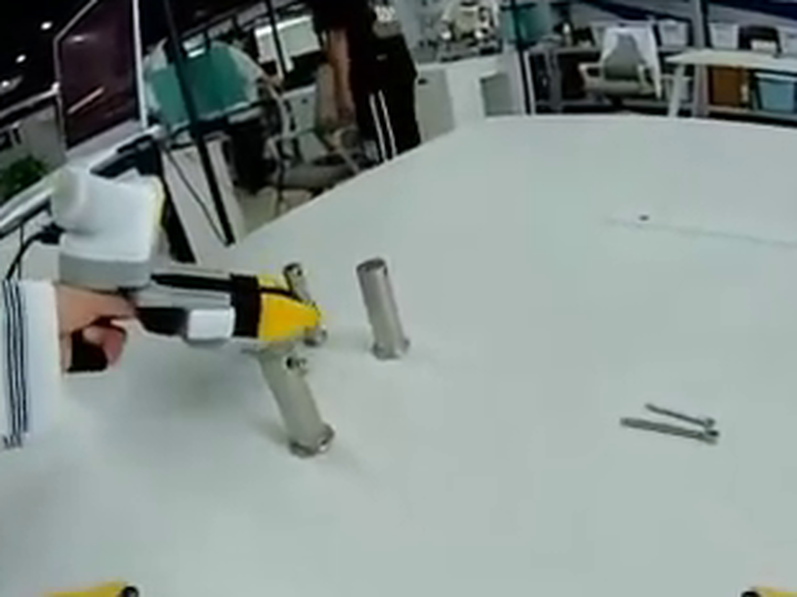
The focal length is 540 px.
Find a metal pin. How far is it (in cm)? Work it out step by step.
Location: (390, 344)
Opposite edges: (372, 259), (394, 357)
Size in pixels = sqrt((394 - 372)^2 + (357 - 259)^2) = 100 px
Physical size ≈ 6.9 cm
Distance from the camera = focal length * physical size / size in pixels = 540 * 6.9 / 100 = 37.3 cm
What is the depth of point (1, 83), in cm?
385.2
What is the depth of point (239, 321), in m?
0.355
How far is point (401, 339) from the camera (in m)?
0.368
